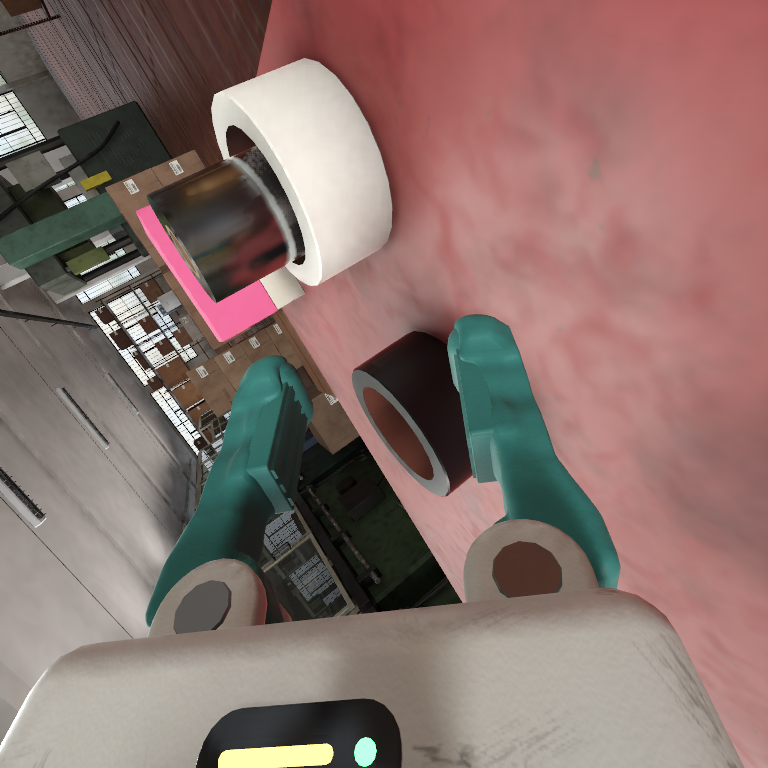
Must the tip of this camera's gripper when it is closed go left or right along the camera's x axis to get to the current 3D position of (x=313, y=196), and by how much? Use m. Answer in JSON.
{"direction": "left", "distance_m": 0.030}

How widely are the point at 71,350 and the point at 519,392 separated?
13.13 metres

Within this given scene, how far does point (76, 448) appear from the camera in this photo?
728.5cm

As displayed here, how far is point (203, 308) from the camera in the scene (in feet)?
1.41

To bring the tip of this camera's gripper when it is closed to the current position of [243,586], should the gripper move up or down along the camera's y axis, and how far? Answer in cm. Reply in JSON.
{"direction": "down", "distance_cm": 3.6}

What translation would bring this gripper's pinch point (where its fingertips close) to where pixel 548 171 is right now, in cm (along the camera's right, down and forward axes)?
(5.5, -6.5, 1.7)

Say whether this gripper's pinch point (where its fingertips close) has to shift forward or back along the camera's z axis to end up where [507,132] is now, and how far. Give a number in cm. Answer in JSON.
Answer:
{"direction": "forward", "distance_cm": 2.2}

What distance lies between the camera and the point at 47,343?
30.688 ft

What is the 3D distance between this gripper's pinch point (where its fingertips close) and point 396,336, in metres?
0.21

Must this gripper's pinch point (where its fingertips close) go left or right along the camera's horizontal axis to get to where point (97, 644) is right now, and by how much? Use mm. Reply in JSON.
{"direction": "left", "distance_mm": 34}

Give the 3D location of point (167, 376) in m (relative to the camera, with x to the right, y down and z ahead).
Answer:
(-7.400, -0.256, 14.872)

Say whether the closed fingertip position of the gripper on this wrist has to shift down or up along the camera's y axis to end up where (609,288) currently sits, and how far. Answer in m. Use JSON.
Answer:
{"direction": "up", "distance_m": 0.029}

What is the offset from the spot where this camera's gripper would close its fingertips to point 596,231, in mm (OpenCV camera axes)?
(70, -45, 15)

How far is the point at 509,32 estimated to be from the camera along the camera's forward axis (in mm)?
125

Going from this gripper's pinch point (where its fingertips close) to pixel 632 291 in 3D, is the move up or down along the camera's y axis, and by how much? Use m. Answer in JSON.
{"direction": "up", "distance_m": 0.026}

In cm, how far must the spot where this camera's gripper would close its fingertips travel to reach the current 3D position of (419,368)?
13.6

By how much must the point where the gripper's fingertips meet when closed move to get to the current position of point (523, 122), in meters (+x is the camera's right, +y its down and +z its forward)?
(0.046, -0.079, 0.015)

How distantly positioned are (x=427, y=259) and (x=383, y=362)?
69mm

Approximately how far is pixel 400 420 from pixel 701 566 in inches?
7.80

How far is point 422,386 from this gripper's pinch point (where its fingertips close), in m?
0.13
